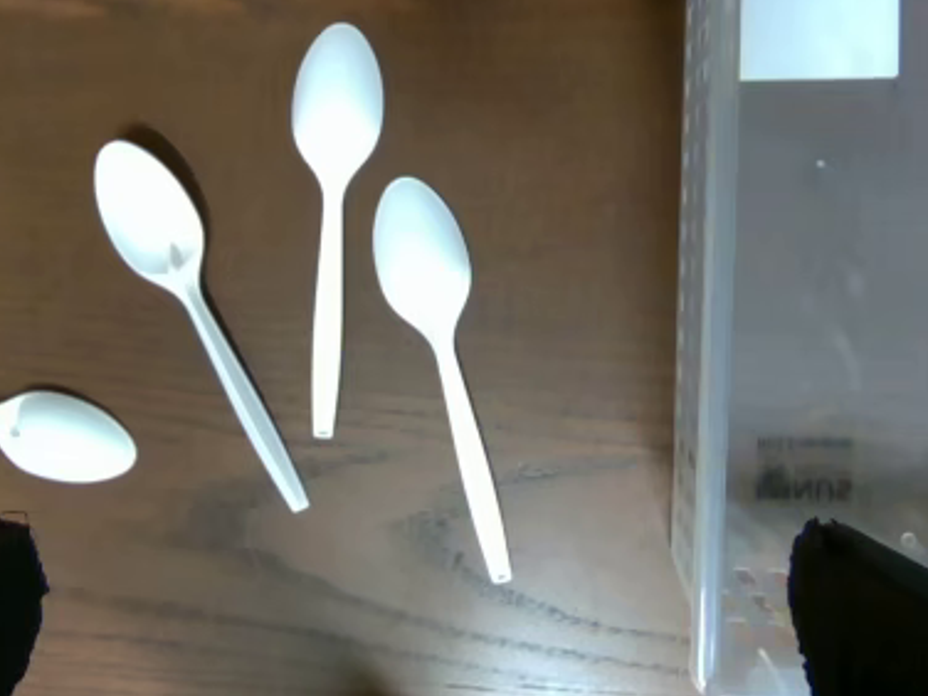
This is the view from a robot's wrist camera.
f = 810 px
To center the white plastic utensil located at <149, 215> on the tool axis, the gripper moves 0.104 meters left and 0.047 meters down.
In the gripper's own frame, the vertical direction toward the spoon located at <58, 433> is down.
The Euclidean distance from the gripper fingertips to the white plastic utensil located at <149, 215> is 0.259 meters.
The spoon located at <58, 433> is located 0.288 meters from the end effector's fingertips.
